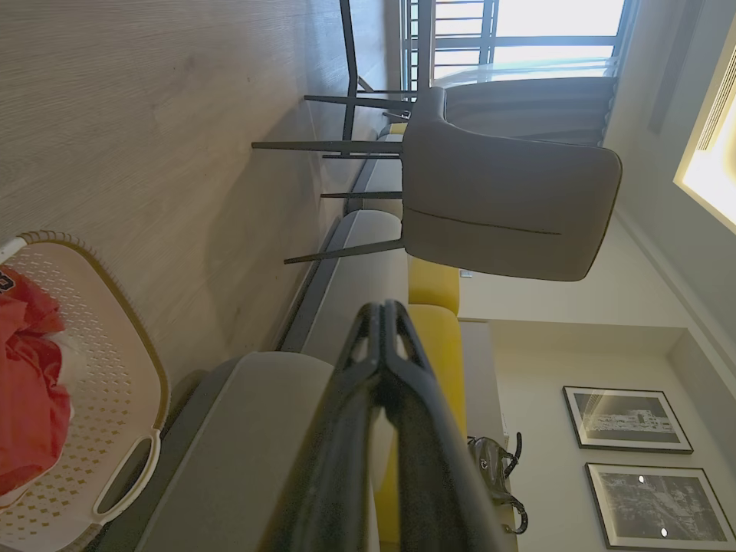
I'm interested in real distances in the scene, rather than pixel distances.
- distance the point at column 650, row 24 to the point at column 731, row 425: 10.1 feet
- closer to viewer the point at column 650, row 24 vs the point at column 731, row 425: the point at column 731, row 425
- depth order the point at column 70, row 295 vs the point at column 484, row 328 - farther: the point at column 484, row 328
